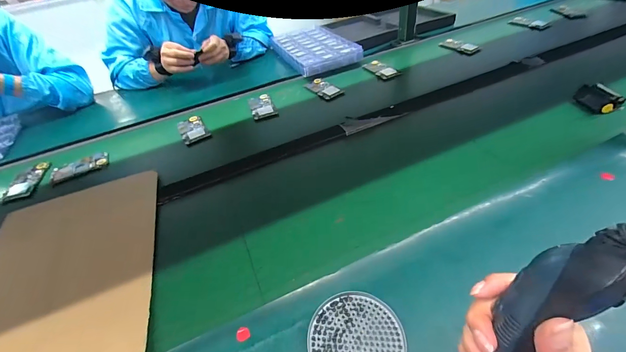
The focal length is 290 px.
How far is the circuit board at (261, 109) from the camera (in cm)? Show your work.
Endpoints: (251, 112), (275, 105)
Physical span ≈ 6.9 cm
Span in the image = √((275 - 251)² + (112 - 105)²) = 25 px
Depth = focal length × physical span / span in the image = 290 × 6.9 / 25 = 80.0 cm
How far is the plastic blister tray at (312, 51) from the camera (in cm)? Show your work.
Endpoints: (285, 61), (359, 45)
Physical span ≈ 26.8 cm
Span in the image = √((359 - 285)² + (61 - 45)²) = 76 px
Depth = focal length × physical span / span in the image = 290 × 26.8 / 76 = 102.3 cm
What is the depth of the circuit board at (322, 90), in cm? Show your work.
Endpoints: (305, 85), (343, 92)
Physical span ≈ 11.2 cm
Span in the image = √((343 - 305)² + (92 - 85)²) = 39 px
Depth = focal length × physical span / span in the image = 290 × 11.2 / 39 = 83.3 cm
